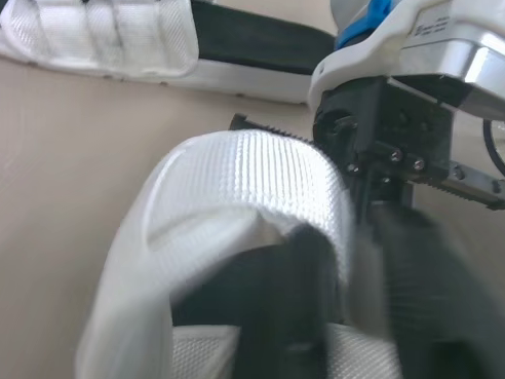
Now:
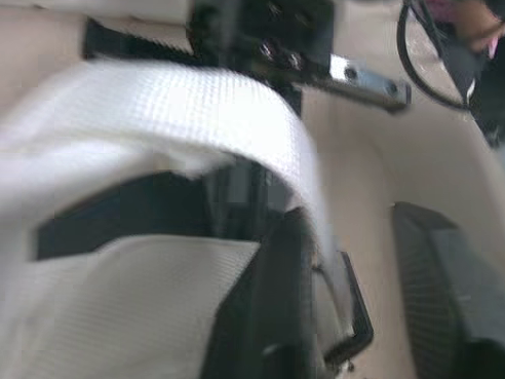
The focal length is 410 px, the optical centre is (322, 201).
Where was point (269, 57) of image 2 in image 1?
[398, 161]
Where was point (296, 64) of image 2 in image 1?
[420, 168]
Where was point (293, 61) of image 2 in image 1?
[418, 165]
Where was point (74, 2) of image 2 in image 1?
[195, 81]
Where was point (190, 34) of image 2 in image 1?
[314, 127]
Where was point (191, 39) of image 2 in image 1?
[314, 131]
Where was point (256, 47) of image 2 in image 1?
[387, 153]
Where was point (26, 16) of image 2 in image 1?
[153, 91]
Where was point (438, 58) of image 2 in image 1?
out of view
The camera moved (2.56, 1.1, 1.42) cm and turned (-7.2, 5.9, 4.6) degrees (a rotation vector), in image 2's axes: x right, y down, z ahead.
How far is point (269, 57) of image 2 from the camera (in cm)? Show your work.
Match in image 1: (398, 161)
Lens distortion: small
Corrected for the turn = (398, 161) rotated by (7.2, -5.9, -4.6) degrees = (351, 105)
Disparity in x = 351 − 269 = 82 px
Pixels from centre = 351 − 322 = 29 px
Depth = (focal length × move right − pixels from centre × move ahead) / disparity = (410 × 2.56 − 29 × 1.42) / 82 = (1049.6 − 41.18) / 82 = 1008.42 / 82 = 12.3 cm
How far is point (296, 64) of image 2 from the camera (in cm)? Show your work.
Match in image 1: (420, 168)
Lens distortion: small
Corrected for the turn = (420, 168) rotated by (7.2, -5.9, -4.6) degrees = (373, 110)
Disparity in x = 373 − 296 = 77 px
Pixels from centre = 373 − 322 = 51 px
Depth = (focal length × move right − pixels from centre × move ahead) / disparity = (410 × 2.56 − 51 × 1.42) / 77 = (1049.6 − 72.42) / 77 = 977.18 / 77 = 12.7 cm
